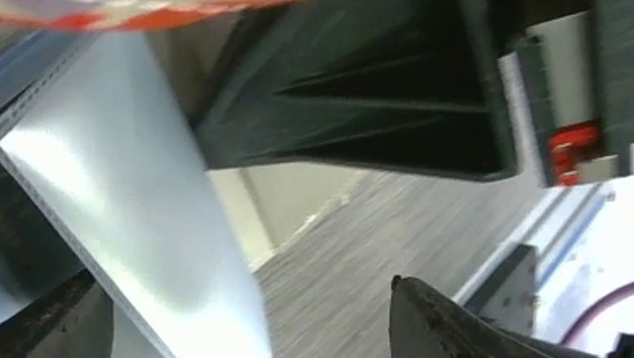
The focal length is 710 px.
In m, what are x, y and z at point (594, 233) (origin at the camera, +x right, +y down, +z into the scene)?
(0.220, 0.044, 0.579)

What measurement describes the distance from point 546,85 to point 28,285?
0.349ft

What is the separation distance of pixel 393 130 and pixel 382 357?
0.562 ft

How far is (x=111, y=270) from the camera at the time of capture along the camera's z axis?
13.5 centimetres

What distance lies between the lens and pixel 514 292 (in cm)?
41.9

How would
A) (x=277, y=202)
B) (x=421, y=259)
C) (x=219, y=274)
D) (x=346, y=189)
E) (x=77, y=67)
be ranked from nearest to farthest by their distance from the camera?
(x=77, y=67)
(x=219, y=274)
(x=277, y=202)
(x=346, y=189)
(x=421, y=259)

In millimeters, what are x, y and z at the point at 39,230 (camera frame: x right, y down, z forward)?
(-57, 11, 141)

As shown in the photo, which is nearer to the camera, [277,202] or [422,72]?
[422,72]

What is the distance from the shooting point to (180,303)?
14.8 centimetres

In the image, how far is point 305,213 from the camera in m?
0.232

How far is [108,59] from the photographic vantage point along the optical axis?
0.144 meters

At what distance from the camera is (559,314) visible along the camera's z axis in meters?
0.526

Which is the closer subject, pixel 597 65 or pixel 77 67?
pixel 597 65

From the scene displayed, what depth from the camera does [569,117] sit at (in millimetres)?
126

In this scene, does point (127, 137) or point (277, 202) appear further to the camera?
point (277, 202)

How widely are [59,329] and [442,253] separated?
0.852 feet

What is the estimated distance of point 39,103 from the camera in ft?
0.422

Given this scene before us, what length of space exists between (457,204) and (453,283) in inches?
1.73

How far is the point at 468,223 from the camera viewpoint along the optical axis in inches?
14.38

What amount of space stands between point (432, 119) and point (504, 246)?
0.278m

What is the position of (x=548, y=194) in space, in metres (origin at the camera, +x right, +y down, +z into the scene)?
(0.149, 0.011, 0.468)

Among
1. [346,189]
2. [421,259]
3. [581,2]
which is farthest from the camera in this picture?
[421,259]

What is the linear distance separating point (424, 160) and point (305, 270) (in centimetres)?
10.1
